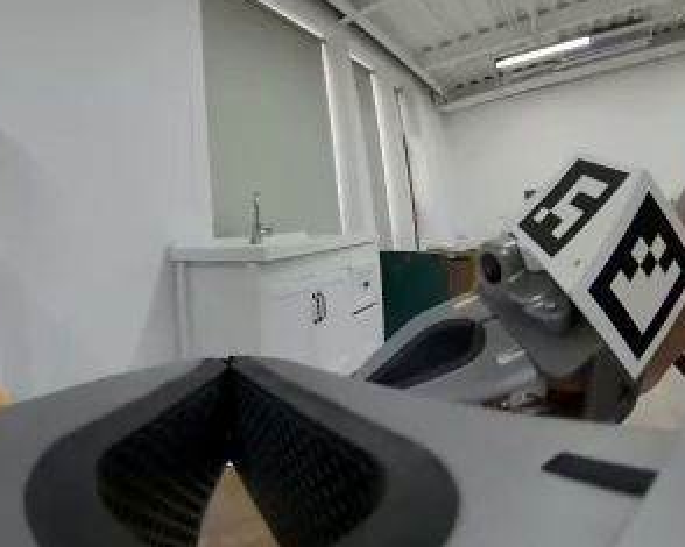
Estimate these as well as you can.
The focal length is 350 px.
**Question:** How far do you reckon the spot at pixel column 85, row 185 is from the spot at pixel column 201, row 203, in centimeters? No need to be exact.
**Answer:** about 57 cm

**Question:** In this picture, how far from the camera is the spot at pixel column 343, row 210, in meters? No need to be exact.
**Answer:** about 2.88 m

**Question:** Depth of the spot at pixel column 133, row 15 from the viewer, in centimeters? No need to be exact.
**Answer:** about 109 cm

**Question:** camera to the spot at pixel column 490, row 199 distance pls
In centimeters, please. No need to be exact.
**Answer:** about 514 cm

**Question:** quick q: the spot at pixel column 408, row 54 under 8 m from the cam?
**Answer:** yes

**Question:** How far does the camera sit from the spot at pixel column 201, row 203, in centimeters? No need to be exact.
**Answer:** about 151 cm

